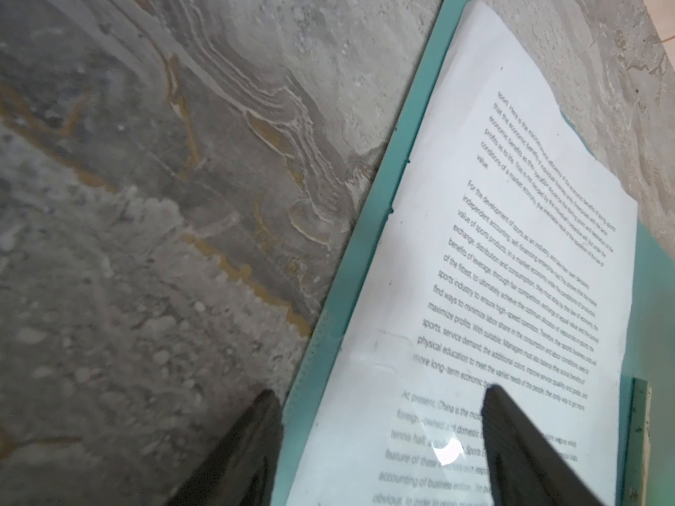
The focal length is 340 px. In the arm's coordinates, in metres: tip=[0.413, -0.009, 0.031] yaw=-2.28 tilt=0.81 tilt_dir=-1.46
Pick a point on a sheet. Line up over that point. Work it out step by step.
Sheet: at (495, 297)
Spot straight below the gripper: (341, 385)
Error right in the picture: about 0.081 m
Error up in the picture: about 0.019 m
Picture right, in the arm's axes = (cos(yaw), sin(yaw)) = (cos(-2.28), sin(-2.28)) = (-0.651, -0.759)
Picture up, in the arm's axes = (-sin(yaw), cos(yaw)) = (0.759, -0.651)
Move = error right * picture right + error up * picture up = 0.081 * (-0.651, -0.759) + 0.019 * (0.759, -0.651) = (-0.038, -0.074) m
Goal = tip + move = (0.413, -0.009) + (-0.038, -0.074) = (0.375, -0.083) m
Distance to move = sqrt((-0.038)^2 + (-0.074)^2) = 0.083 m
Already lined up (within 0.02 m)? 0.083 >= 0.02, so no
